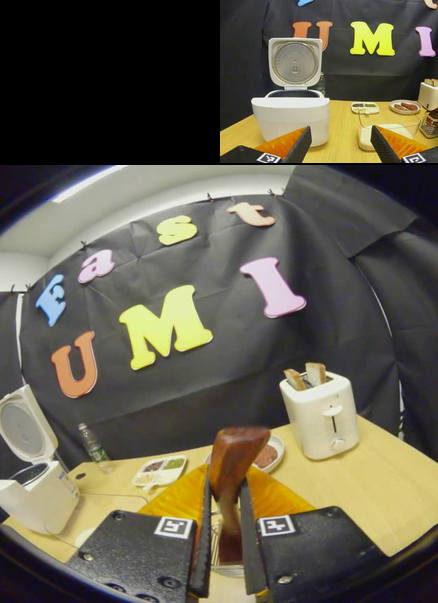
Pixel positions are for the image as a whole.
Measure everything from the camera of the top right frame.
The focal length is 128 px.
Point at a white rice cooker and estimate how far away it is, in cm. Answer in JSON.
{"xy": [290, 119], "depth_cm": 28.6}
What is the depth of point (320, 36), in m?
0.937
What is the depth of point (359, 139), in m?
0.349
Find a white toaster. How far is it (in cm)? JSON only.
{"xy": [431, 94], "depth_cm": 60.7}
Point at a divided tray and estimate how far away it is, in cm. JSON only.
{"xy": [364, 107], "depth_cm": 70.5}
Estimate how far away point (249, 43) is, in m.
0.745
